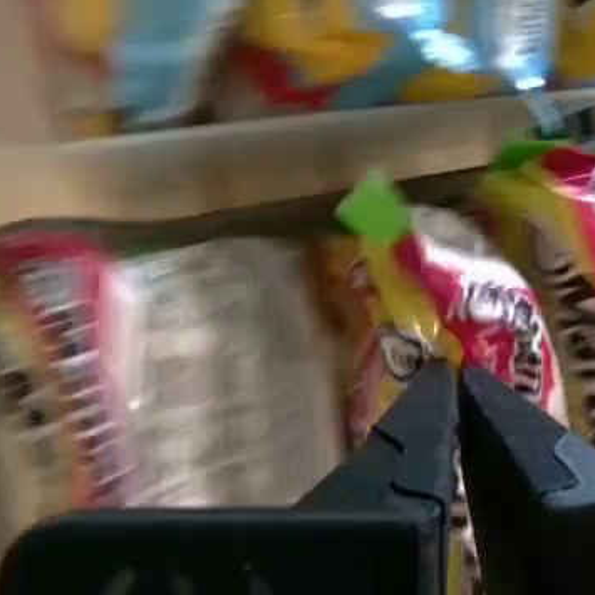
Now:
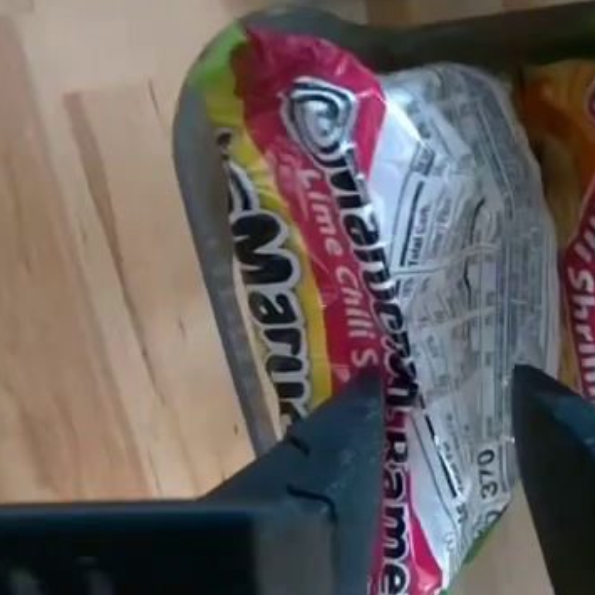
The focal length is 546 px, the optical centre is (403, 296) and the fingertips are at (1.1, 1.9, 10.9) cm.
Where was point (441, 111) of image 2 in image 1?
[189, 282]
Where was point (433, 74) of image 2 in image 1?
[191, 253]
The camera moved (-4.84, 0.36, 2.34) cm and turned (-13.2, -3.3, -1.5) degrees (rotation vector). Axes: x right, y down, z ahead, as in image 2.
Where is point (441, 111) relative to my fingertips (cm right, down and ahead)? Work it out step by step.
In image 1: (189, 282)
Lens distortion: small
With the camera's turn undone = (189, 282) rotated by (13.2, 3.3, 1.5) degrees = (220, 149)
Disparity in x = 220 - 441 = -221 px
Pixels from centre = 220 - 403 = -183 px
Depth = (focal length · move right - pixels from centre · move ahead) / disparity = (546 · (-4.84) - (-183) · 2.34) / (-221) = (-2642.64 - (-428.22)) / (-221) = -2214.42 / (-221) = 10.0 cm
Right of the camera = (x - centre x) · depth / focal length = (441 - 403) · 10.0 / 546 = 0.7 cm
Down from the camera = (y - centre y) · depth / focal length = (111 - 296) · 10.0 / 546 = -3.4 cm
Offset = (right, down, depth) - fingertips = (0.7, -3.4, 10.0) - (1.1, 1.9, 10.9) = (-0.4, -5.3, -0.9) cm
Would the fingertips close on that exact spot? no
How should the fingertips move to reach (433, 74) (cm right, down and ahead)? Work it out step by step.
In image 1: (191, 253)
Lens distortion: small
With the camera's turn undone = (191, 253) rotated by (13.2, 3.3, 1.5) degrees = (220, 119)
Disparity in x = 220 - 433 = -213 px
Pixels from centre = 220 - 403 = -183 px
Depth = (focal length · move right - pixels from centre · move ahead) / disparity = (546 · (-4.84) - (-183) · 2.34) / (-213) = (-2642.64 - (-428.22)) / (-213) = -2214.42 / (-213) = 10.4 cm
Right of the camera = (x - centre x) · depth / focal length = (433 - 403) · 10.4 / 546 = 0.6 cm
Down from the camera = (y - centre y) · depth / focal length = (74 - 296) · 10.4 / 546 = -4.2 cm
Offset = (right, down, depth) - fingertips = (0.6, -4.2, 10.4) - (1.1, 1.9, 10.9) = (-0.5, -6.1, -0.5) cm
Would the fingertips close on that exact spot? no
